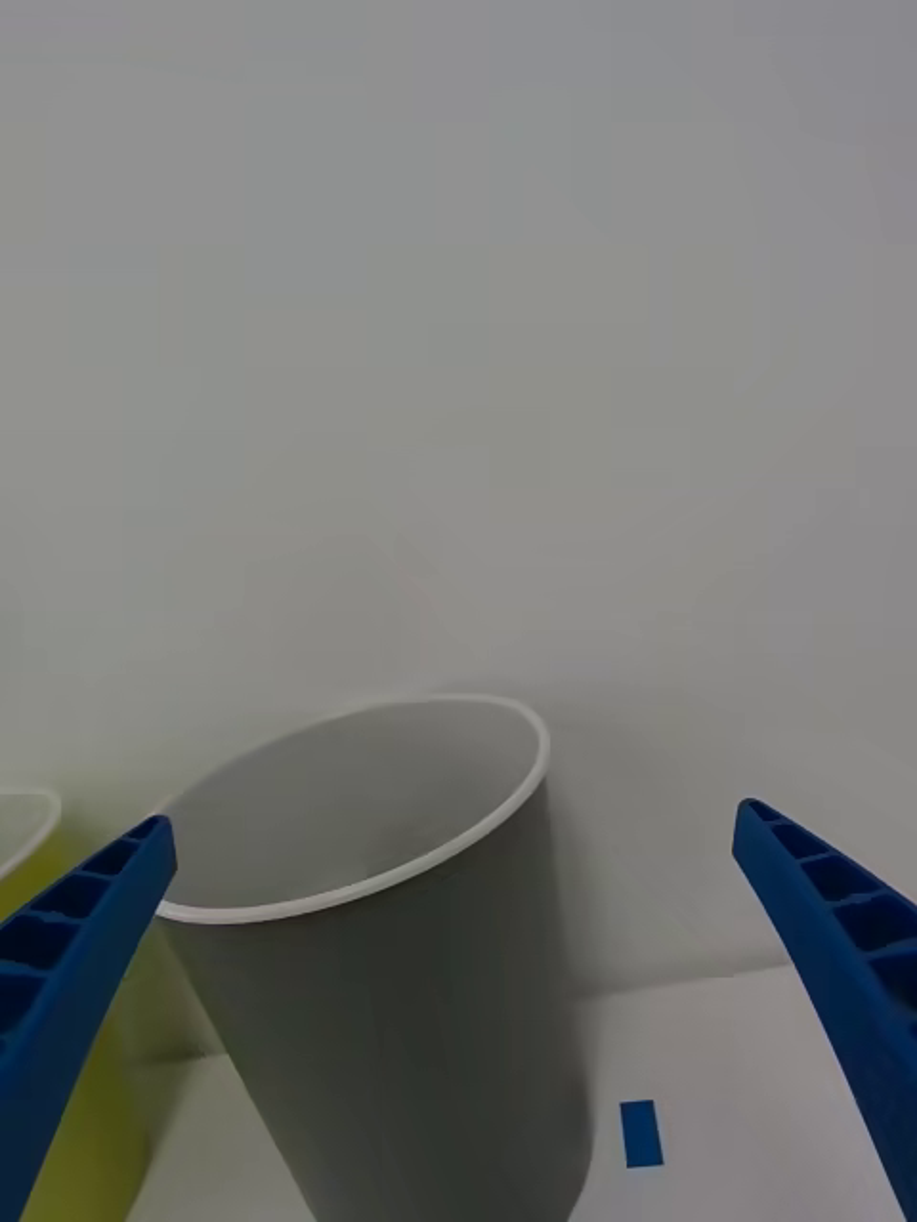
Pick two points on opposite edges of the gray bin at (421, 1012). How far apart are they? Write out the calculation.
True size: about 16.4 cm
Edge pixels: (197, 993), (565, 950)
Size in pixels = sqrt((565 - 197)^2 + (993 - 950)^2) = 371 px
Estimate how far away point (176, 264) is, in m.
0.407
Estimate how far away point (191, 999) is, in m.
0.523
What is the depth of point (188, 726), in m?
0.470
